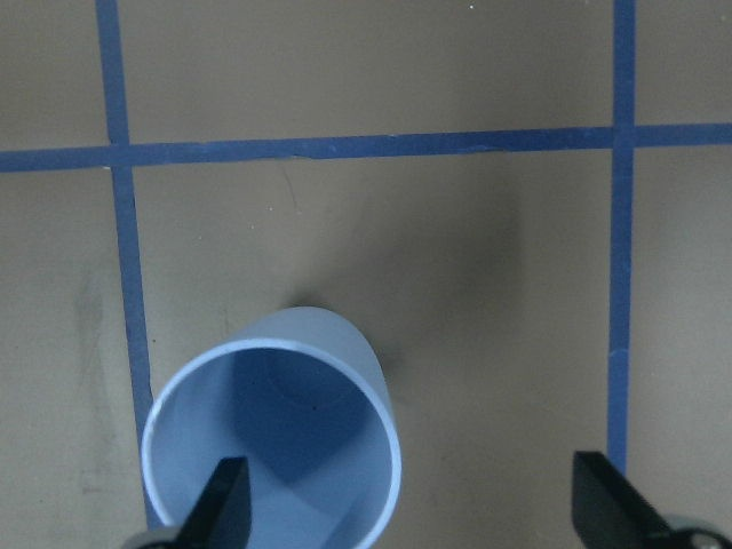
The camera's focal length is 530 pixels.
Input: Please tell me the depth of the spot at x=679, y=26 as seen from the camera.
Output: Approx. 23.4 centimetres
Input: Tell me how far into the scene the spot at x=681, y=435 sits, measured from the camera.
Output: Approx. 26.2 centimetres
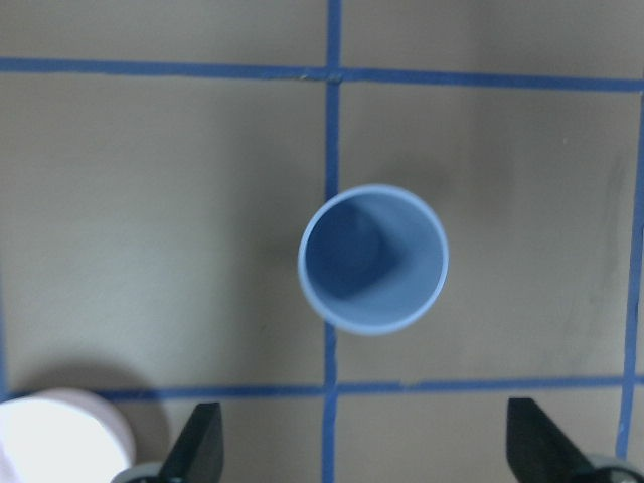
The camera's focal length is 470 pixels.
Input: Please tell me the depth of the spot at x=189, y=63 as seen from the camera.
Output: Approx. 32.1 centimetres
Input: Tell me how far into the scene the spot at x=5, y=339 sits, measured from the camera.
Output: Approx. 33.7 centimetres
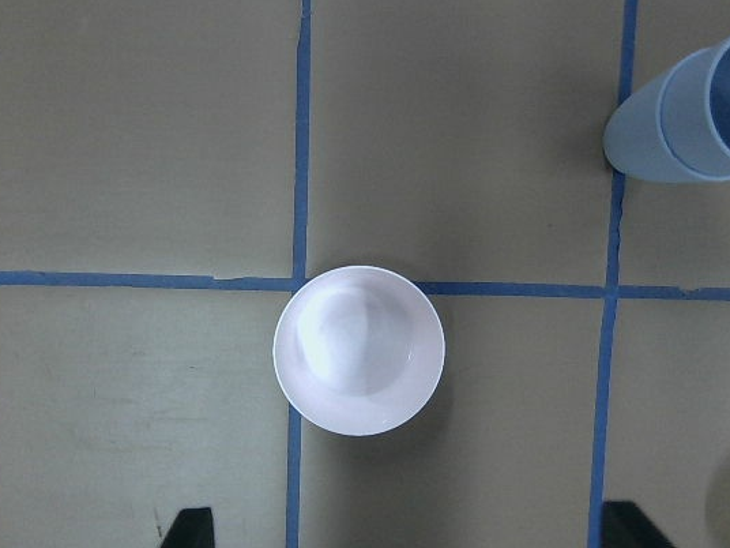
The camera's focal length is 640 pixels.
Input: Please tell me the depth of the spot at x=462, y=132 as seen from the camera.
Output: Approx. 48.2 centimetres
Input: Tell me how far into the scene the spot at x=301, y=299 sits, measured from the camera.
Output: Approx. 45.9 centimetres
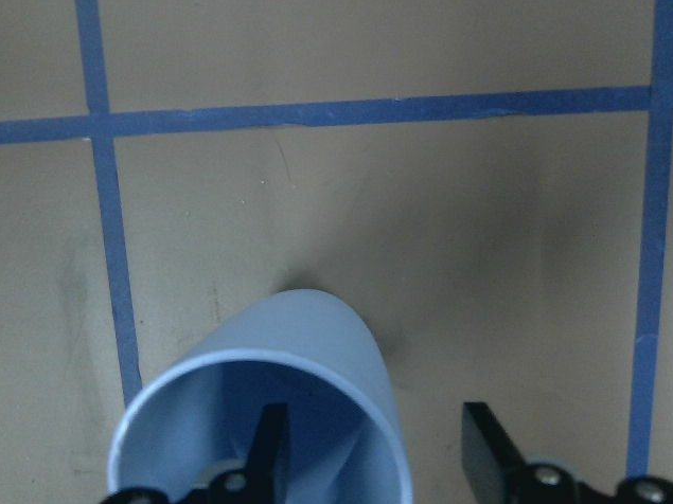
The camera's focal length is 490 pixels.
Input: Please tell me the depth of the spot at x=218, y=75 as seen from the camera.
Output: Approx. 20.5 centimetres
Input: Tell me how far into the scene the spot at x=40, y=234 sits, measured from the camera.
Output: Approx. 22.4 centimetres
